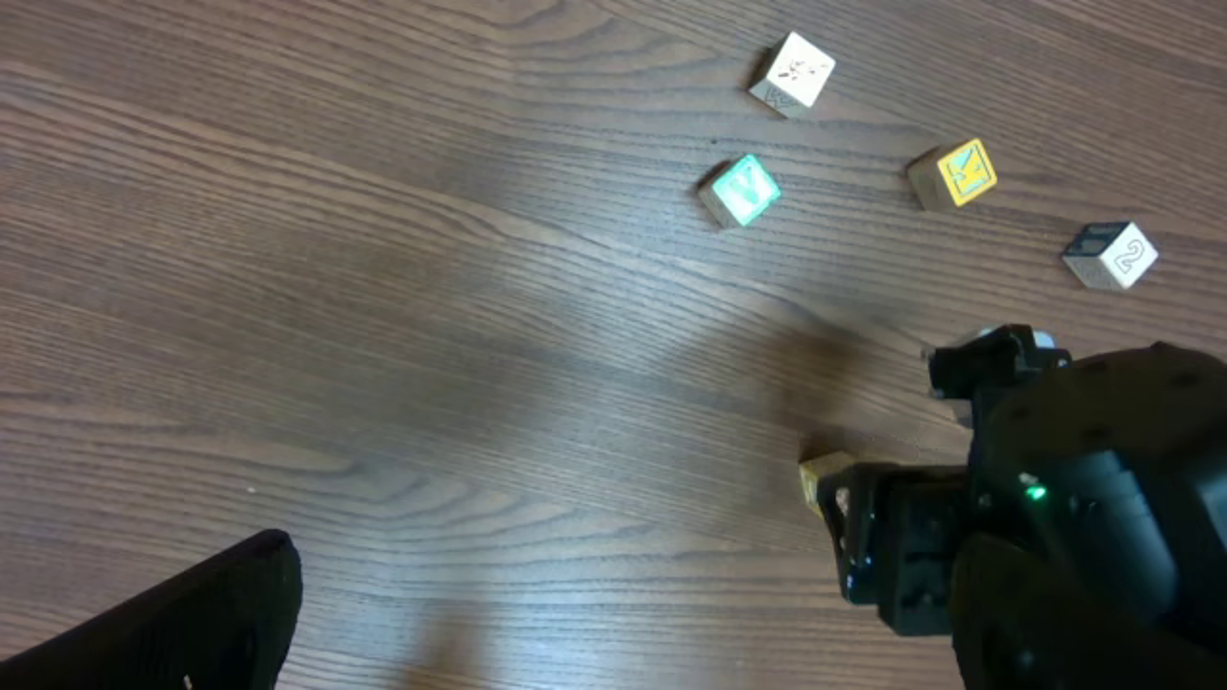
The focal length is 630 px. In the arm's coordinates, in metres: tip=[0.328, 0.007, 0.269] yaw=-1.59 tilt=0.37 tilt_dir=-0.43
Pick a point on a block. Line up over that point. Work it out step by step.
Block: at (1109, 255)
Going straight down, the gripper lands at: (541, 348)
Offset right in the image ≈ 0.345 m
Offset up in the image ≈ 0.060 m
Image right, in the arm's axes = (cos(yaw), sin(yaw)) = (cos(-1.59), sin(-1.59)) = (-0.019, -1.000)
Image up, in the arm's axes = (-sin(yaw), cos(yaw)) = (1.000, -0.019)
Move = offset right × image right + offset up × image up = 0.345 × (-0.019, -1.000) + 0.060 × (1.000, -0.019) = (0.053, -0.346) m
Goal = tip + move = (0.328, 0.007) + (0.053, -0.346) = (0.381, -0.339) m
Distance to move = √(0.053² + (-0.346)²) = 0.350 m
Already lined up (within 0.02 m)? 0.350 ≥ 0.02, so no
